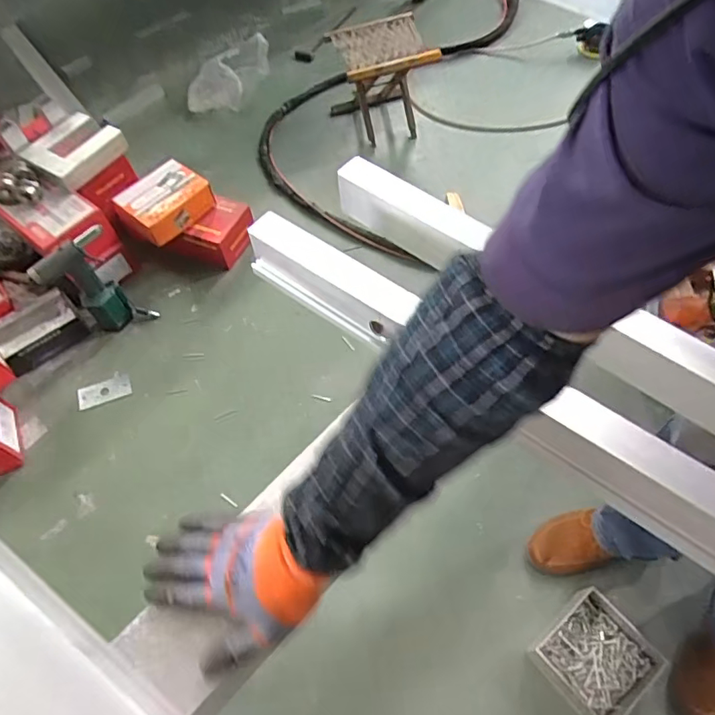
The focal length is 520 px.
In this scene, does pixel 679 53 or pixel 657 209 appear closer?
pixel 679 53

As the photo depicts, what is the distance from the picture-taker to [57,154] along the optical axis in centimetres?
128.4

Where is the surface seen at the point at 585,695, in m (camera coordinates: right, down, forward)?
(0.370, 0.549, 0.851)

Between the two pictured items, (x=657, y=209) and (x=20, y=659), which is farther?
(x=20, y=659)

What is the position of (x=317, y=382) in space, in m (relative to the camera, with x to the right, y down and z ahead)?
(-0.093, 0.059, 1.221)

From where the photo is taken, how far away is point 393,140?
1.584 m

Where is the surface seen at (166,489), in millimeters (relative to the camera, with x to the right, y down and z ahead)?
(-403, 279, 1104)

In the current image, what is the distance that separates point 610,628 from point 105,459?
1.047 m

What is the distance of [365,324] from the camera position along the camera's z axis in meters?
0.601

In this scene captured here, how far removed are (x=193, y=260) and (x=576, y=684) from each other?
126.3 cm

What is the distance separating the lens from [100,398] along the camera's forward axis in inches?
47.53

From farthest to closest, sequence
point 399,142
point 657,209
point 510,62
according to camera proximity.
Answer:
point 510,62 → point 399,142 → point 657,209

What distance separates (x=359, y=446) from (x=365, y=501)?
0.047m

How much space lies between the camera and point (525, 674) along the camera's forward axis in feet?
2.990

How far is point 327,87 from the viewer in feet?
5.751

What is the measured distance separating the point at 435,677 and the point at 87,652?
0.736 meters

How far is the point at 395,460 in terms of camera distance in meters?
0.368

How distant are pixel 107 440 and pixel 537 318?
3.704ft

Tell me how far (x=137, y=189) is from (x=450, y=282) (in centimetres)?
117.7

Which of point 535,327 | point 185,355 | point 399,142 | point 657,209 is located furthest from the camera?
point 399,142

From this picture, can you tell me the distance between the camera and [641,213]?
0.227m

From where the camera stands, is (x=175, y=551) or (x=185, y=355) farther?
(x=185, y=355)

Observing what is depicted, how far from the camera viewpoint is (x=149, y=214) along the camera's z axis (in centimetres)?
125.3
